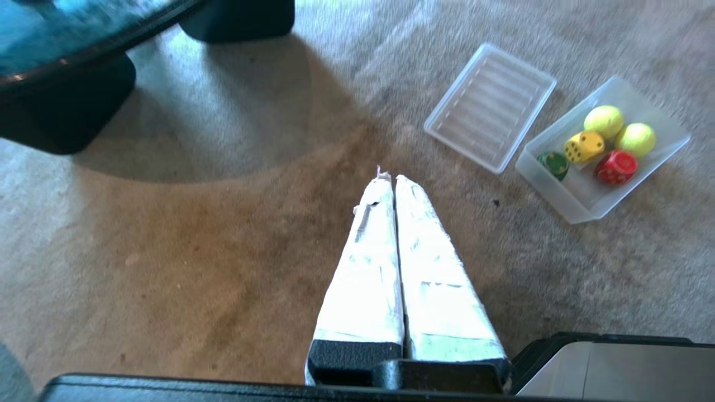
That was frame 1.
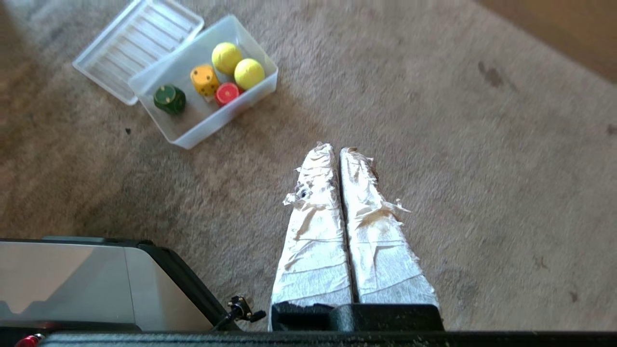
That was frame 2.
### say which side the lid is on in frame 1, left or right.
right

